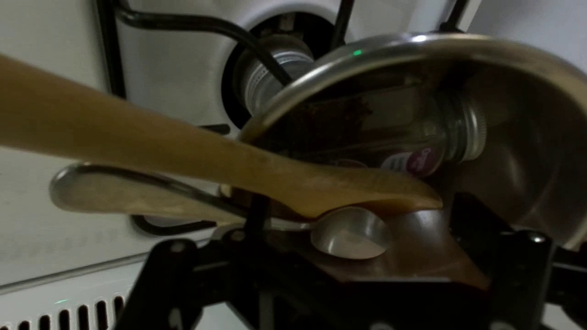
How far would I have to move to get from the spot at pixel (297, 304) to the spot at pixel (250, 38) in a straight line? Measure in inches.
5.0 in

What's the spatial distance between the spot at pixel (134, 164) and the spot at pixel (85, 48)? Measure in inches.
3.7 in

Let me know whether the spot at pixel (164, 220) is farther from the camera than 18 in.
no

